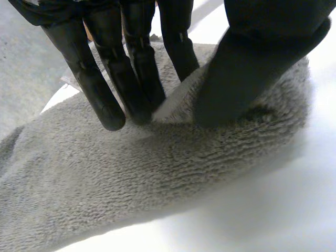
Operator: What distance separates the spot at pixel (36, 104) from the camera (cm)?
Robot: 80.9 cm
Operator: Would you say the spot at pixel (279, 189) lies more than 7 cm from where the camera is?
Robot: yes
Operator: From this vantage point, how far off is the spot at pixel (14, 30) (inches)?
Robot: 34.5 in
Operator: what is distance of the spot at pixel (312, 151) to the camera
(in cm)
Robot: 10.9 cm
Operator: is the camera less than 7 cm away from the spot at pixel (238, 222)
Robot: no
